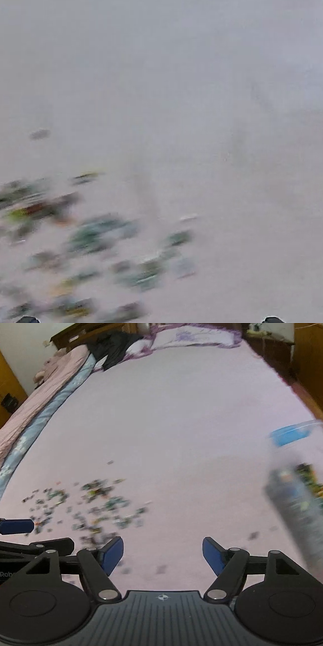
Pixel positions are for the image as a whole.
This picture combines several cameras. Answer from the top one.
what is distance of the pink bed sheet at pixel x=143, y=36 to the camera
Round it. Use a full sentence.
Seen from the camera, the pink bed sheet at pixel x=143, y=36 lies at a depth of 55 cm.
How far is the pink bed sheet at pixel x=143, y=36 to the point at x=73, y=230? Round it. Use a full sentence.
Taking depth into account, the pink bed sheet at pixel x=143, y=36 and the point at x=73, y=230 are 30 cm apart.
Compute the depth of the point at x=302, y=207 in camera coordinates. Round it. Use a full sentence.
The point at x=302, y=207 lies at roughly 40 cm from the camera.
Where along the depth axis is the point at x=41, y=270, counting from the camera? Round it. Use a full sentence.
From the viewpoint of this photo, the point at x=41, y=270 is 34 cm away.
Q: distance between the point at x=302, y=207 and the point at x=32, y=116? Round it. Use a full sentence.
Taking depth into account, the point at x=302, y=207 and the point at x=32, y=116 are 30 cm apart.
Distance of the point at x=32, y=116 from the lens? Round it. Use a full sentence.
The point at x=32, y=116 appears at a camera distance of 45 cm.
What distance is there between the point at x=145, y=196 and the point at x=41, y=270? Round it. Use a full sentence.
The 3D distance between the point at x=145, y=196 and the point at x=41, y=270 comes to 12 cm.
